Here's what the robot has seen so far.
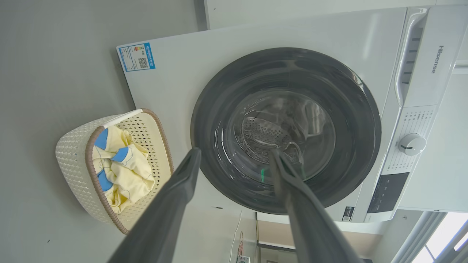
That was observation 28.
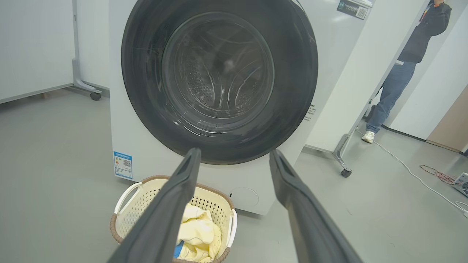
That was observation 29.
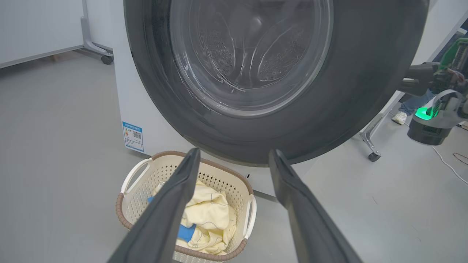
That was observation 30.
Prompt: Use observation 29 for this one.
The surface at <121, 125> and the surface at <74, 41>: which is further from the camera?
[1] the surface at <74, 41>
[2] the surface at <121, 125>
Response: 1

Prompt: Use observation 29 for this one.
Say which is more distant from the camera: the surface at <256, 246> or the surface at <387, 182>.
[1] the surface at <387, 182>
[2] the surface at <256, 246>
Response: 1

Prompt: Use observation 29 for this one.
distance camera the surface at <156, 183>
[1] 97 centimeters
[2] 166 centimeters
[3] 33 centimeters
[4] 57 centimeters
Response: 4

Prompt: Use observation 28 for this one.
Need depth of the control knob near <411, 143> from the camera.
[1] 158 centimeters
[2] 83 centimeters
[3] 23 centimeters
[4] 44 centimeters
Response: 4

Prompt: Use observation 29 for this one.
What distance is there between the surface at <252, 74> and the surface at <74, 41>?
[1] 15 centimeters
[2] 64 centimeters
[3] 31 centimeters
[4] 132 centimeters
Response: 4

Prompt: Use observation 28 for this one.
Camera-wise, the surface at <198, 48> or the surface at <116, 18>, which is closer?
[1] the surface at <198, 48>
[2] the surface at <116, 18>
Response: 1

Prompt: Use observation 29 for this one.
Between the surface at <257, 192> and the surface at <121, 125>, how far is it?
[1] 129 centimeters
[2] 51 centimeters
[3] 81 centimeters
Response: 2

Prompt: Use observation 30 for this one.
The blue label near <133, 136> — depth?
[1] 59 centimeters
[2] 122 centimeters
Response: 1

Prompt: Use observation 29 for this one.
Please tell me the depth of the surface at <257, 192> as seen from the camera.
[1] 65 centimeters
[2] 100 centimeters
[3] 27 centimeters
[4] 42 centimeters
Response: 1

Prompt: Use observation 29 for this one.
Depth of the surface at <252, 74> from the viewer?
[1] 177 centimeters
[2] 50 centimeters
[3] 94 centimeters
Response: 2

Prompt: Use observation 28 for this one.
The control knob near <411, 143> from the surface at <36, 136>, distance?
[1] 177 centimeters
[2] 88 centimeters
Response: 2

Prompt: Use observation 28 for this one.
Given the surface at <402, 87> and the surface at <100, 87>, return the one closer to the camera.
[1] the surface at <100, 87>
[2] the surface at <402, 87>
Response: 2

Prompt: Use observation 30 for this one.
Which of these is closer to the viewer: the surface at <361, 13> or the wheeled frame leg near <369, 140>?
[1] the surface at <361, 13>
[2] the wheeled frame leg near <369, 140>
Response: 1

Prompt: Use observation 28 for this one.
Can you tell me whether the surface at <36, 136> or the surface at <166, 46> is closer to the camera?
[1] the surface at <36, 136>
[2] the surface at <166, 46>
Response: 1

